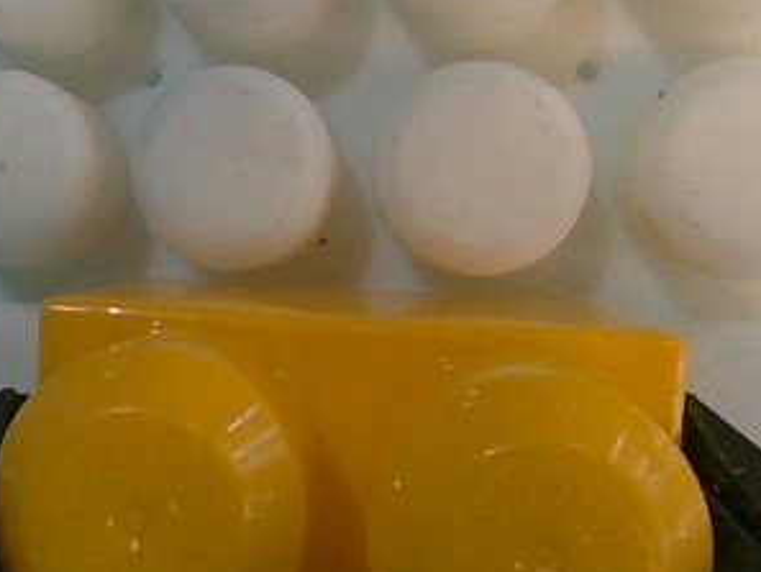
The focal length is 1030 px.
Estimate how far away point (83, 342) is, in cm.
9.6
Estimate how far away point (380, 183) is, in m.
0.128
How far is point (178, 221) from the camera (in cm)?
13.1
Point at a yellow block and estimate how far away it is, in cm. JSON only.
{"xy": [449, 478], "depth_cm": 7.7}
